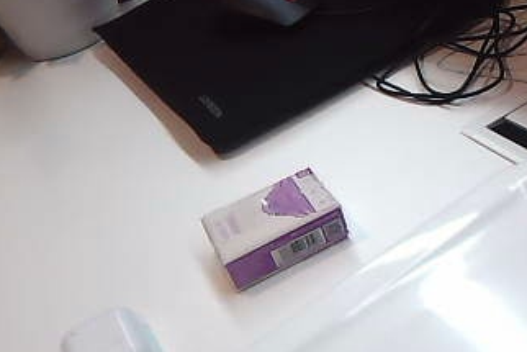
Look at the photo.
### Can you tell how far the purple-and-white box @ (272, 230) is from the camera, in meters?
0.425

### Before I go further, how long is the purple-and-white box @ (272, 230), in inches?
2.9

